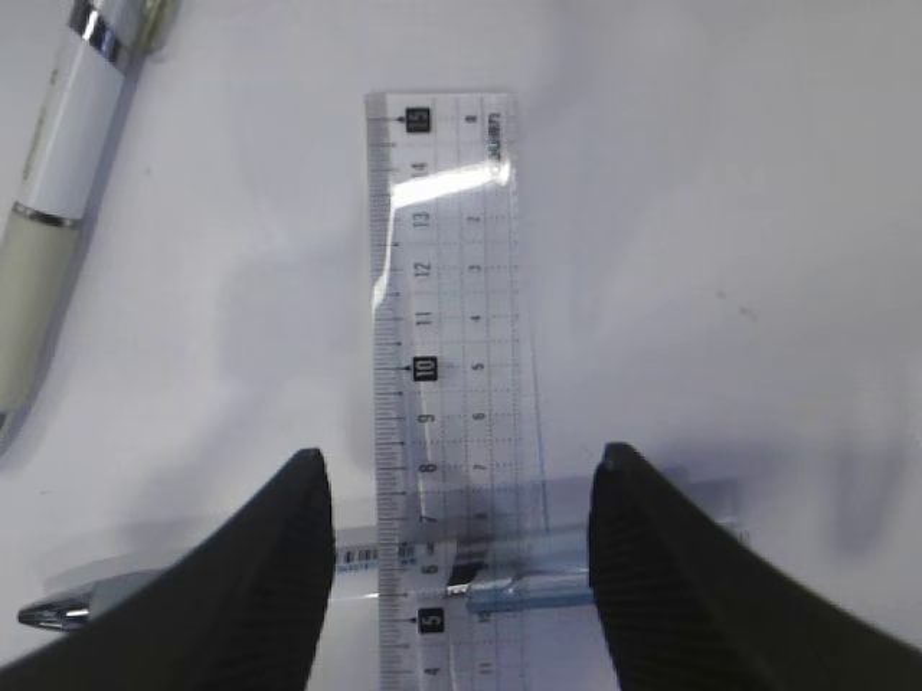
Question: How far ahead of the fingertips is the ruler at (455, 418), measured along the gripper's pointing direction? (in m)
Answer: 0.026 m.

